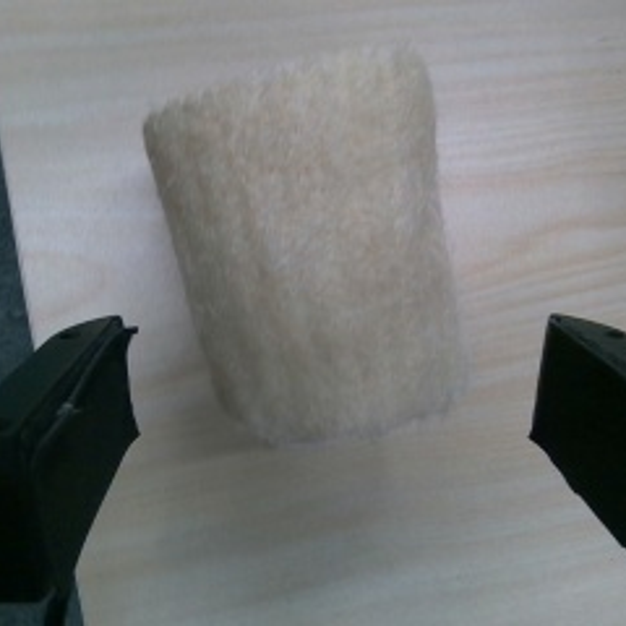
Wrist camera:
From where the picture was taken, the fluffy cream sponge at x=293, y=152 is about 0.11 m away.
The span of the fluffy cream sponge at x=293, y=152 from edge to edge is 0.05 m.
